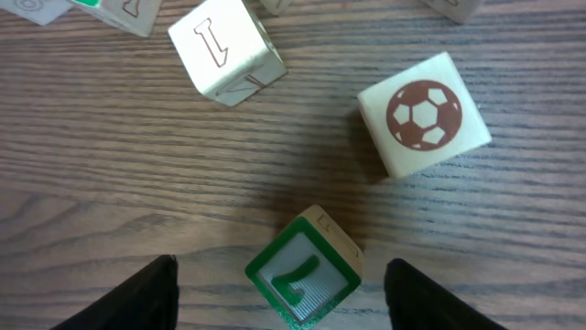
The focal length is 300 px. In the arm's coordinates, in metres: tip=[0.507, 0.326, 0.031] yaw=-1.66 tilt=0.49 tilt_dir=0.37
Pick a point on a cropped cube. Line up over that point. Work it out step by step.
Cropped cube: pixel (304, 271)
Spot straight below the gripper: (292, 269)
Offset right in the picture ≈ 0.005 m
Offset up in the picture ≈ -0.001 m
Picture right, in the arm's axes = (cos(yaw), sin(yaw)) = (cos(-1.66), sin(-1.66)) = (-0.089, -0.996)
Picture up, in the arm's axes = (-sin(yaw), cos(yaw)) = (0.996, -0.089)
Move = offset right × picture right + offset up × picture up = 0.005 × (-0.089, -0.996) + (-0.001) × (0.996, -0.089) = (-0.001, -0.005) m
Goal = tip + move = (0.507, 0.326) + (-0.001, -0.005) = (0.506, 0.321) m
Distance to move = √((-0.001)² + (-0.005)²) = 0.005 m
Already lined up (within 0.02 m)? 0.005 < 0.02, so yes
